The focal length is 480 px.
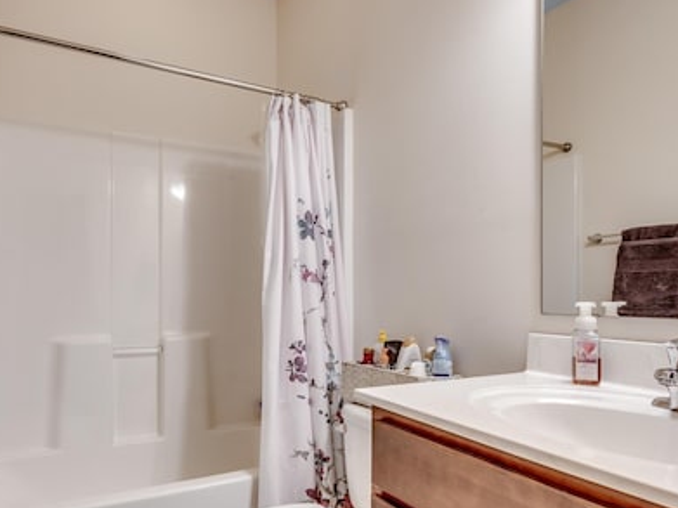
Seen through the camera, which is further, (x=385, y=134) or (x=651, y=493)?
(x=385, y=134)

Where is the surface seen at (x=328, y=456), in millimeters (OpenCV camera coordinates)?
(-42, 731, 1653)

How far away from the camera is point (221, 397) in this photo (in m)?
2.27

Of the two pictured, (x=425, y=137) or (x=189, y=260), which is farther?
(x=189, y=260)

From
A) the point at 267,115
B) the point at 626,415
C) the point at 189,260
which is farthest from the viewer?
the point at 189,260

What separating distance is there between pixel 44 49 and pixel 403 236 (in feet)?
5.70

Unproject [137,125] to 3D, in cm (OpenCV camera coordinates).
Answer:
(-95, -60, 223)

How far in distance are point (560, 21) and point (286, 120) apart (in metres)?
0.90

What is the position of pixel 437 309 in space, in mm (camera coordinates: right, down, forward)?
(302, 180, 1520)

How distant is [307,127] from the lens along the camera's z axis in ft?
6.02

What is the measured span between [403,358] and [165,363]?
1.22 meters

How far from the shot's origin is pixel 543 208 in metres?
1.26

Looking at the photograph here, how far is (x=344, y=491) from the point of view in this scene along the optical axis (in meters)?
1.63

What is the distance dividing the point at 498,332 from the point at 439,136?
636 millimetres

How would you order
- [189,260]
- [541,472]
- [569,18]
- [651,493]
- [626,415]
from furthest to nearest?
[189,260], [569,18], [626,415], [541,472], [651,493]

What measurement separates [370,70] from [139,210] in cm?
119

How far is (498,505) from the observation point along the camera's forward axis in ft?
2.11

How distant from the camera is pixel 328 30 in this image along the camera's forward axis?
2189 millimetres

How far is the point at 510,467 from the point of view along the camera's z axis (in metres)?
0.64

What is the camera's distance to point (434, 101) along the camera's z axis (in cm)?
160

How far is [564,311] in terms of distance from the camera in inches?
46.7

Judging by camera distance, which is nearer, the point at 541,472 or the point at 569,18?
the point at 541,472

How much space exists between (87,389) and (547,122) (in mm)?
1948
